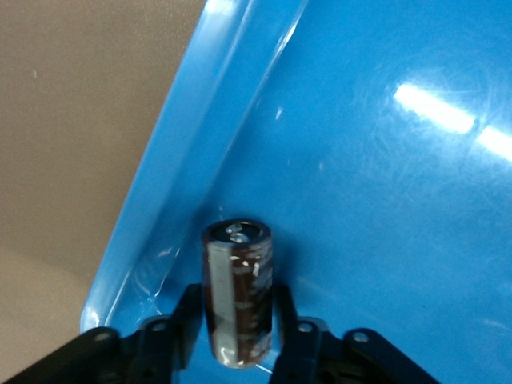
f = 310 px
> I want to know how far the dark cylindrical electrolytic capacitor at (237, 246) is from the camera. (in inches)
It's 5 inches away.
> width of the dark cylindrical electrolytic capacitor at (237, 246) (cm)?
Something like 3 centimetres.
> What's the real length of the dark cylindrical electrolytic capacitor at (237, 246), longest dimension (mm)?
Around 65 millimetres, longest side.
